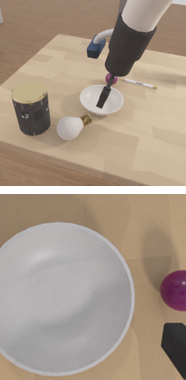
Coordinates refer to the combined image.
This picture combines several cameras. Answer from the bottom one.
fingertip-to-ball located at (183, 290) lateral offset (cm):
right by 9.7
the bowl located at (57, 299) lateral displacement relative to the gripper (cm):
left by 1.3
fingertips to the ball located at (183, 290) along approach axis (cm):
5.9
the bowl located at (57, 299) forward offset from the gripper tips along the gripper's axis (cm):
6.6
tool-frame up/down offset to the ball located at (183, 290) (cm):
up by 0.7
